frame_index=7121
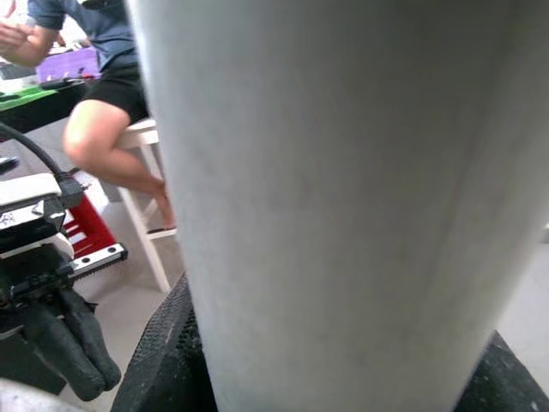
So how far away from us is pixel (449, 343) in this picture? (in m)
0.062 meters.
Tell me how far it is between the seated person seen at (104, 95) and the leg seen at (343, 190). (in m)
Approximately 1.067 meters.
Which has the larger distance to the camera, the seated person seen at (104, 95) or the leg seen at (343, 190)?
The more distant is the seated person.
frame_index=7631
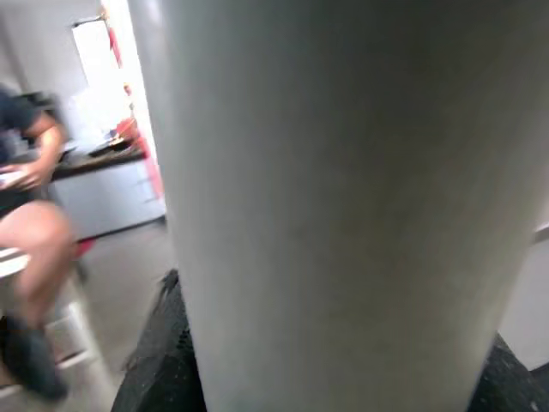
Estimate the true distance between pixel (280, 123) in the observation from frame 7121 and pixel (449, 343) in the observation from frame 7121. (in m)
It comes to 0.049 meters.
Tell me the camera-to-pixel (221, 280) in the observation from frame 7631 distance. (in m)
Estimated at 0.061 meters.
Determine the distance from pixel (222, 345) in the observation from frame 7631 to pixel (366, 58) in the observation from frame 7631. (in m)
Just about 0.054 meters.
